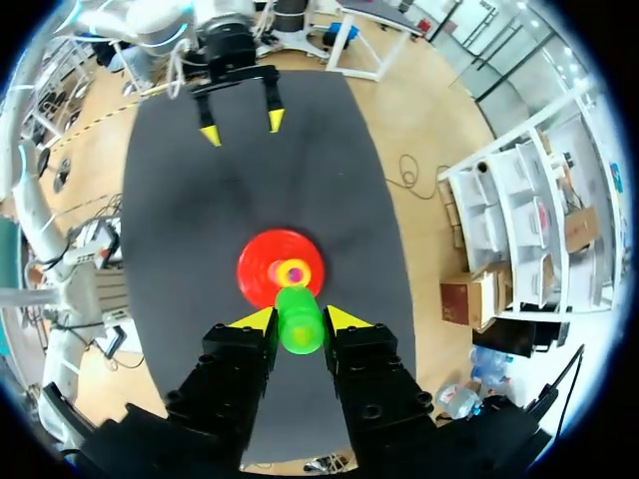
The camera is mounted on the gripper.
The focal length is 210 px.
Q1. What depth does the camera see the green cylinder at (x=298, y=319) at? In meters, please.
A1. About 0.102 m from the camera.

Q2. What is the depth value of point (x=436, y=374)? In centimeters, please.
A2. Point (x=436, y=374) sits about 117.7 cm away.

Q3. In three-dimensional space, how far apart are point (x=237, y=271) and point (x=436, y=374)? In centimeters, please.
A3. ~177.0 cm

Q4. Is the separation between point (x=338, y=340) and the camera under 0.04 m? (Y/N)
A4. N

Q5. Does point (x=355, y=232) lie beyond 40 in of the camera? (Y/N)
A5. N

